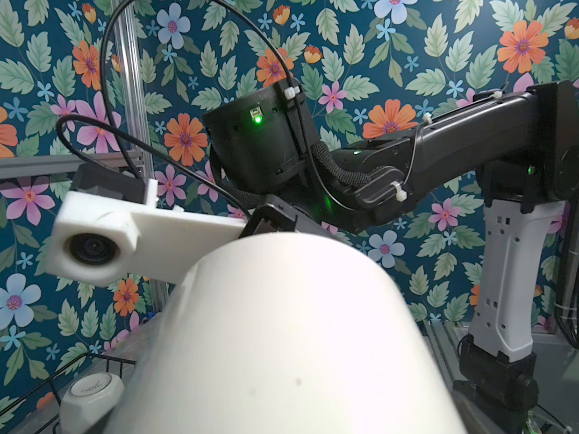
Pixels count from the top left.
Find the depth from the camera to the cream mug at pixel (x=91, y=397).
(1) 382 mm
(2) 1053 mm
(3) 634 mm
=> (1) 382 mm
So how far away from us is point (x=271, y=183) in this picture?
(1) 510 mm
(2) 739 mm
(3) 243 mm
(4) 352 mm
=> (3) 243 mm
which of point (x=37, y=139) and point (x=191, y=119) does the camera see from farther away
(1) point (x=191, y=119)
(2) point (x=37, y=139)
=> (1) point (x=191, y=119)
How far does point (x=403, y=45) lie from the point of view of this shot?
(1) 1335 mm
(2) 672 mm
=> (2) 672 mm
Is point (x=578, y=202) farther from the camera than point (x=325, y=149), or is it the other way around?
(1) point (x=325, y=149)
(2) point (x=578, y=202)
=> (2) point (x=578, y=202)
